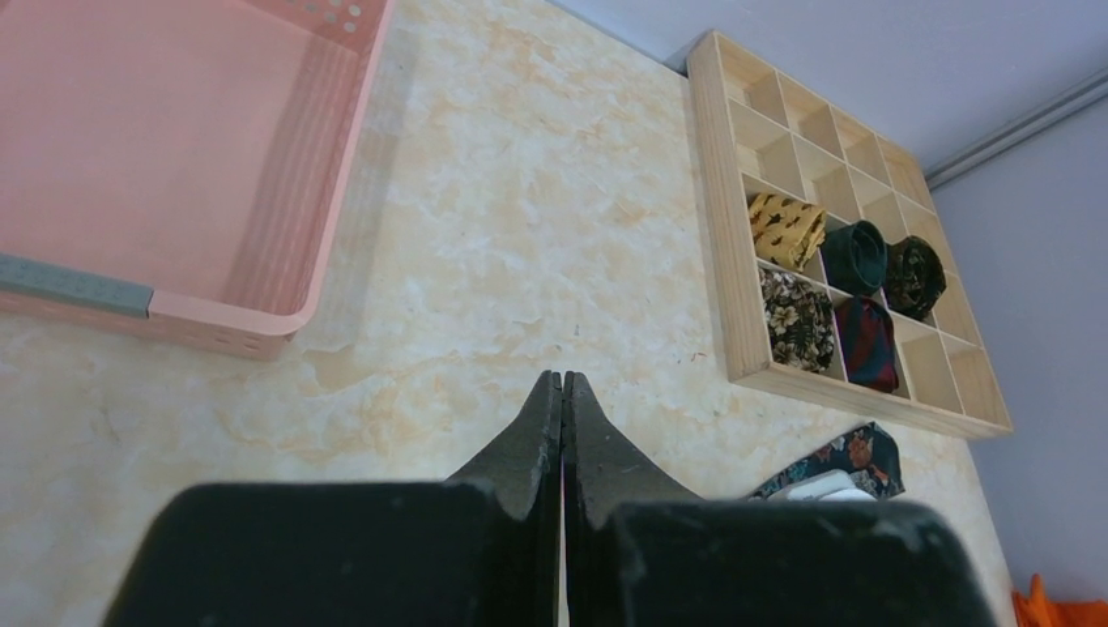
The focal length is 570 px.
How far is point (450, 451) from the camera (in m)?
0.367
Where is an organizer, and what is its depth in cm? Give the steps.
Position in the image: (787, 146)
Endpoints: (751, 53), (874, 414)
Size in pixels = √((874 - 751)² + (414 - 53)²) = 381 px
Actual size ≈ 46.8 cm
Depth = focal length · actual size / size in pixels = 570 · 46.8 / 381 = 70.0 cm
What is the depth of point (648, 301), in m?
0.518
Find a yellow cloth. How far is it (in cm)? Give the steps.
Position in the image: (787, 221)
Endpoints: (750, 222), (822, 242)
Size in pixels = √((822 - 750)² + (242 - 222)²) = 75 px
Actual size ≈ 7.5 cm
Depth = focal length · actual size / size in pixels = 570 · 7.5 / 75 = 57.0 cm
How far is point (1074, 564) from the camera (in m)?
0.662
